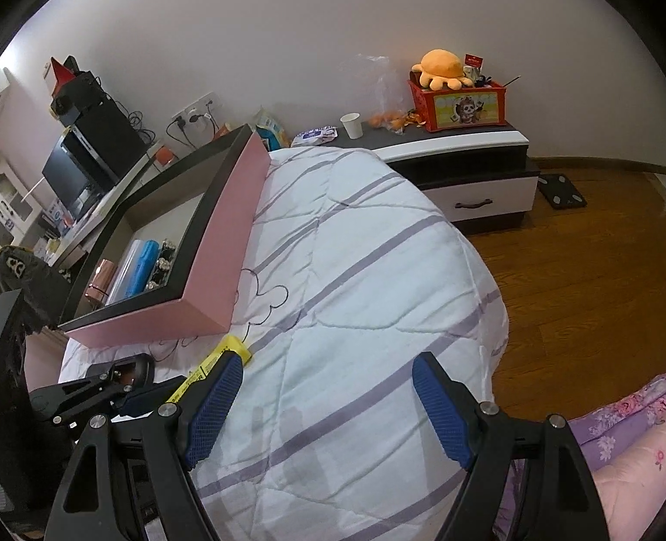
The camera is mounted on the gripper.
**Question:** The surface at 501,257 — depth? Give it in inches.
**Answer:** 34.7 inches

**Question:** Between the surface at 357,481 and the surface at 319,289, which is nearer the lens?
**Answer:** the surface at 357,481

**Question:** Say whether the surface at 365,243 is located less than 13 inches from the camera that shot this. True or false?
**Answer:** true

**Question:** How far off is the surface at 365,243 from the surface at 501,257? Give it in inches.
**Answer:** 37.2 inches

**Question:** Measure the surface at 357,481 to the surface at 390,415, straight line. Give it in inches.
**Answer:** 1.4 inches

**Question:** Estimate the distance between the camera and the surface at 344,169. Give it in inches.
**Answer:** 9.3 inches

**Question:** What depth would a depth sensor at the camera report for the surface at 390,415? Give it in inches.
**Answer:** 4.3 inches

